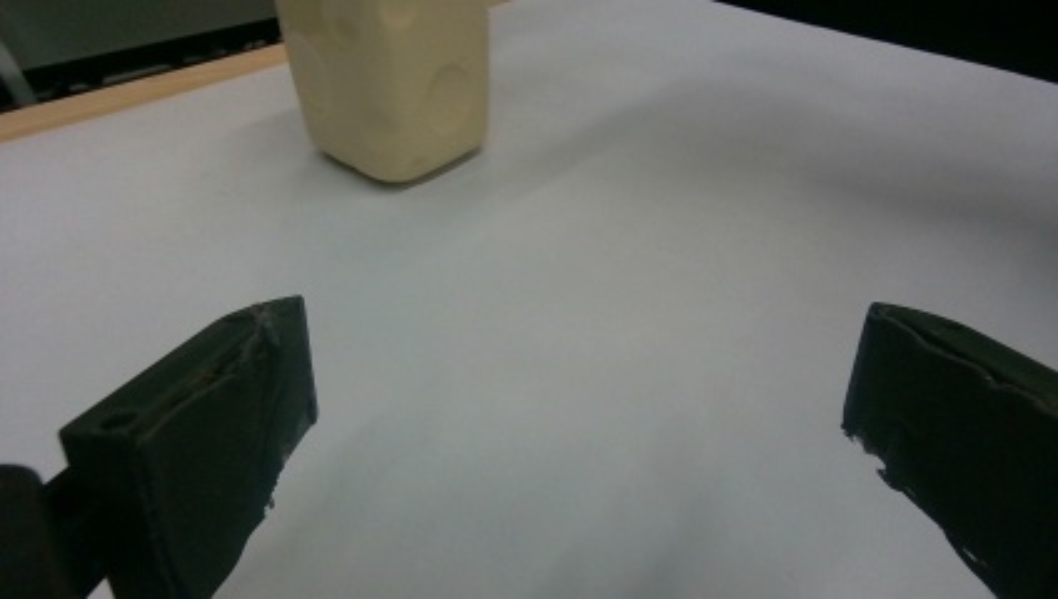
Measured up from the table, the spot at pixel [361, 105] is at 4.4 centimeters.
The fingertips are 7.5 centimeters off the table.
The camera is 15.6 centimeters above the table.
